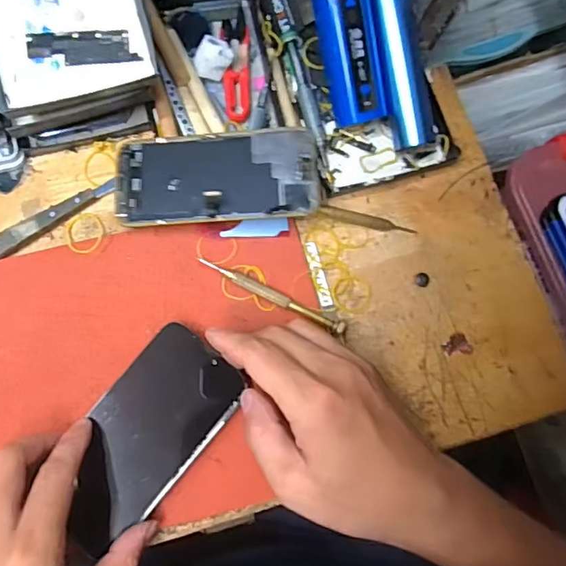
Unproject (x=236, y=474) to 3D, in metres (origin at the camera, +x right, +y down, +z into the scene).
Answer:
(-0.032, 0.129, 0.341)

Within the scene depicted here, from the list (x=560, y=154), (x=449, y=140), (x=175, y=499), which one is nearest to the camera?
(x=175, y=499)

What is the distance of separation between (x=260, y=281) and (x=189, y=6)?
23.1cm

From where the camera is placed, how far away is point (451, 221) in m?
0.402

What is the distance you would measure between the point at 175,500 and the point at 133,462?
0.126 feet

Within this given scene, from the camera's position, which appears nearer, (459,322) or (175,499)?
(175,499)

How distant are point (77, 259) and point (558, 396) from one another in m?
0.351

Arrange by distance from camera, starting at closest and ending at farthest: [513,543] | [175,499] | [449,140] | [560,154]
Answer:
[513,543] → [175,499] → [449,140] → [560,154]

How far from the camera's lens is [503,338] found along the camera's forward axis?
0.389 m

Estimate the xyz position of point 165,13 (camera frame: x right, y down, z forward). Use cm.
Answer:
(-9.5, -21.6, 40.3)

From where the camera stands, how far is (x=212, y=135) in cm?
36.9

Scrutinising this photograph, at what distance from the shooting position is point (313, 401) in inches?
10.35

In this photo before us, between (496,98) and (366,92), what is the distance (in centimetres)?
22.3

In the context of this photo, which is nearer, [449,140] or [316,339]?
[316,339]

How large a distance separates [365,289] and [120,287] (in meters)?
0.178

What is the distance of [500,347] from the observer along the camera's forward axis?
1.272ft

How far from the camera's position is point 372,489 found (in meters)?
0.264

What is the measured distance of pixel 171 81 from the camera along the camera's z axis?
0.375m

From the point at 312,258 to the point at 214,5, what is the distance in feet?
0.723

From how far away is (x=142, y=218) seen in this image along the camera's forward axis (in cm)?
35.3

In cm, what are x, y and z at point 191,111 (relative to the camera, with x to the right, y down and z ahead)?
(-6.9, -12.9, 37.9)

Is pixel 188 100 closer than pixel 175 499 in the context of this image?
No

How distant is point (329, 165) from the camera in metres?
0.396
